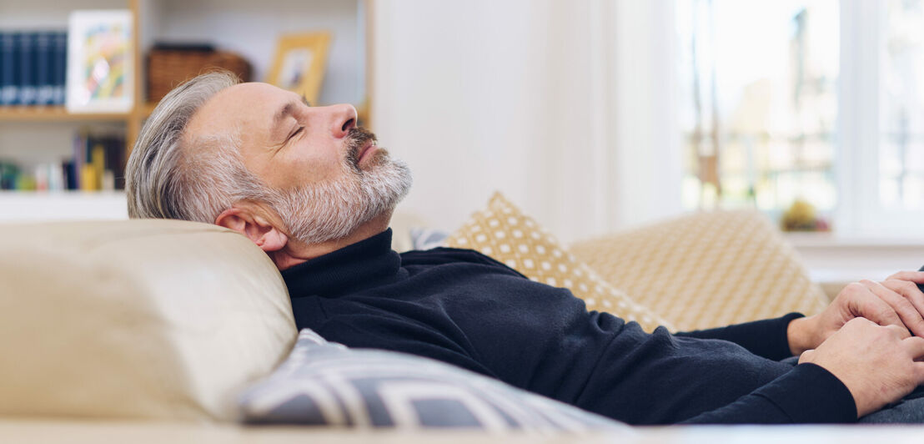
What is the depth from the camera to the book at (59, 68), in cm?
300.4
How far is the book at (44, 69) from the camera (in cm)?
299.8
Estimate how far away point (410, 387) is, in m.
0.485
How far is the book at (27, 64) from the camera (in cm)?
299.0
